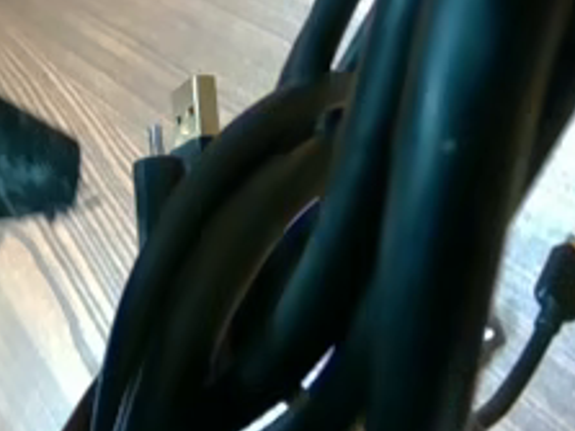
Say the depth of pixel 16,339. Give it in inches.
It's about 21.3 inches away.
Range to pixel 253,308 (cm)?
Roughly 8.3 centimetres.
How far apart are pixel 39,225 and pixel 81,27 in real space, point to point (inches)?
My estimate is 5.3 inches.
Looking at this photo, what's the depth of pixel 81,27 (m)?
Roughly 0.542 metres.
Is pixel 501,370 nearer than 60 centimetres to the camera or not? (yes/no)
yes
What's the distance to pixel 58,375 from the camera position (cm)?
The camera is 50.2 centimetres from pixel 58,375.
